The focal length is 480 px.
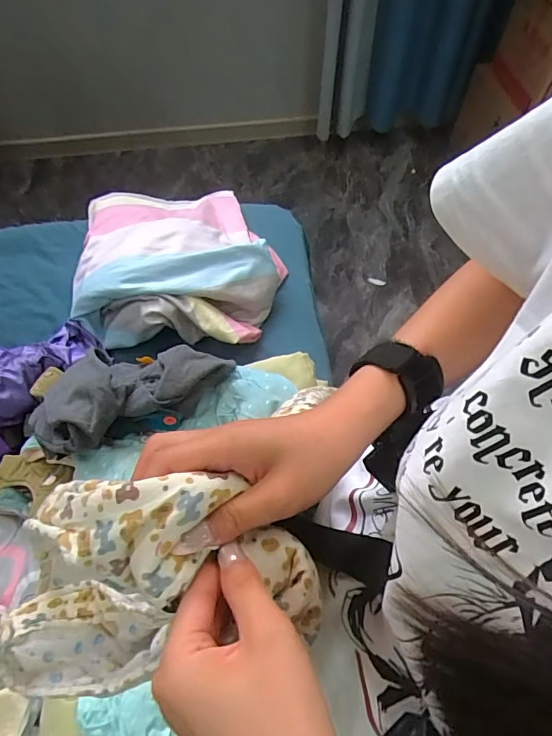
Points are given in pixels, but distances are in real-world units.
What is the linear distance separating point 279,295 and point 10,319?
0.542 metres

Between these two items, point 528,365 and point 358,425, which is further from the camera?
point 358,425

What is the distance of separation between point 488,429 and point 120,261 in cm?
77.6

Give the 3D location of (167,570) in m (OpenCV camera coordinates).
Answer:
(-0.054, 0.101, 0.237)

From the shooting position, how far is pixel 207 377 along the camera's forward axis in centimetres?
68.6

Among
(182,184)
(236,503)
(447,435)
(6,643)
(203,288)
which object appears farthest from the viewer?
(182,184)

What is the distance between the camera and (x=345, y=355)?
150.9cm

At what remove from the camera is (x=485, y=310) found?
0.333 meters

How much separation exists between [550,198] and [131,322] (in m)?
0.758

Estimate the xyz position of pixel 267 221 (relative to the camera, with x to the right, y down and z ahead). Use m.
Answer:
(-0.019, -0.323, 1.046)

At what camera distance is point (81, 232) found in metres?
1.048

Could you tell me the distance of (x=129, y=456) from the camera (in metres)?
0.650

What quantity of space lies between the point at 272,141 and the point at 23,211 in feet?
3.113

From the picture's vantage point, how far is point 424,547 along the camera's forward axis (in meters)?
0.228

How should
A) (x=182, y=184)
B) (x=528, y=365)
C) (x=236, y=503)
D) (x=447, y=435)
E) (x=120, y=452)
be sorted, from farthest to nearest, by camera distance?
(x=182, y=184), (x=120, y=452), (x=236, y=503), (x=447, y=435), (x=528, y=365)

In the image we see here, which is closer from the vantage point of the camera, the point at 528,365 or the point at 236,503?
the point at 528,365

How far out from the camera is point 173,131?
1.718 metres

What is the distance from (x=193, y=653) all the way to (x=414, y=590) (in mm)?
111

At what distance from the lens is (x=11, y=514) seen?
0.736 meters

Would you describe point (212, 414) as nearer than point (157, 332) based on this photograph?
Yes

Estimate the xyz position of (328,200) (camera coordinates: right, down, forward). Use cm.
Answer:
(19.3, -60.9, 173.6)

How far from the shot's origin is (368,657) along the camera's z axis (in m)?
0.311

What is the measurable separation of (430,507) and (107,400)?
0.501 meters
